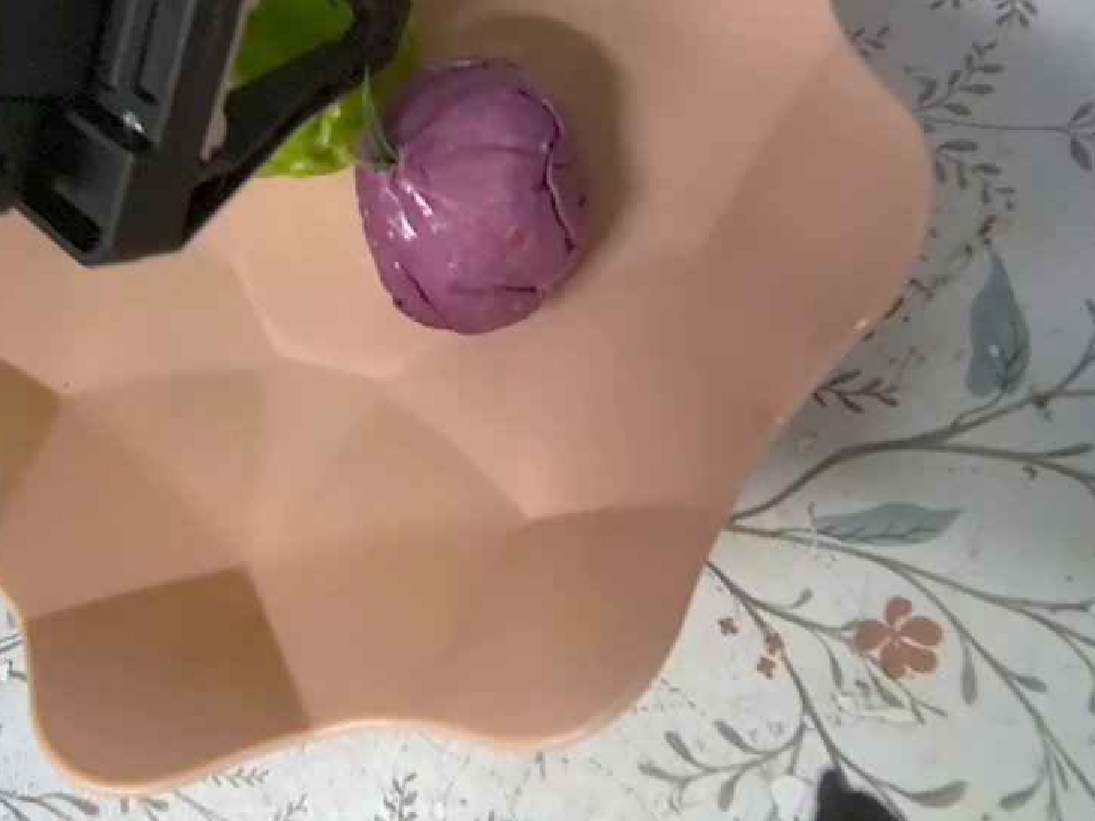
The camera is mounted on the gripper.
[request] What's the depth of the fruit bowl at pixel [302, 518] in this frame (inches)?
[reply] About 9.5 inches.
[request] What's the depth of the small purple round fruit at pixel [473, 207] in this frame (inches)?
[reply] About 8.2 inches.
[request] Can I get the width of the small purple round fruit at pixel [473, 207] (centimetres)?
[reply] About 4.6 centimetres.
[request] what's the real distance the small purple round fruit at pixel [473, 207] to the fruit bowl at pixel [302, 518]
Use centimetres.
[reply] About 8.4 centimetres.
